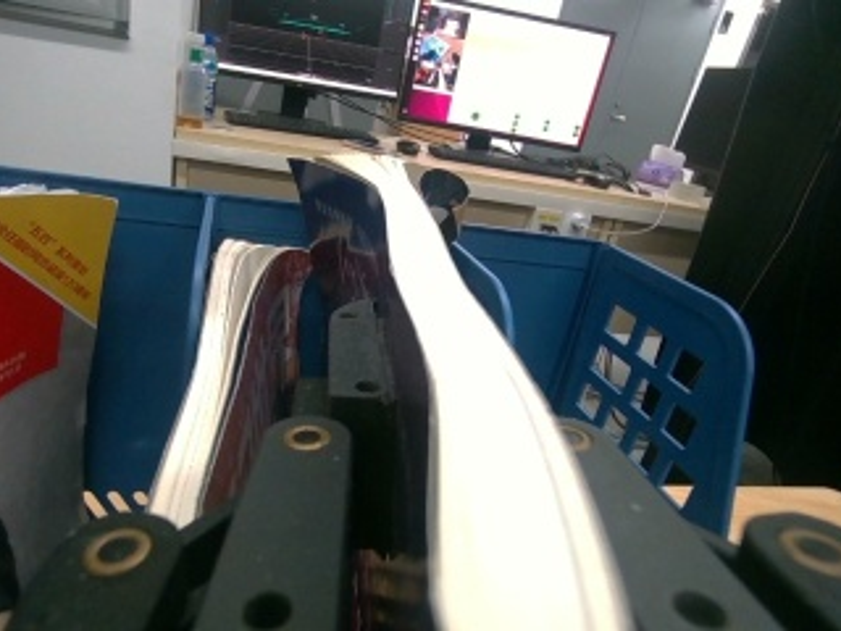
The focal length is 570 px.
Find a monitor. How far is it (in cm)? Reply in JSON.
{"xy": [505, 67], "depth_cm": 172.5}
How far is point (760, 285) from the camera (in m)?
1.336
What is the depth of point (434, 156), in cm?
164.3
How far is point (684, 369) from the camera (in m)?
0.205
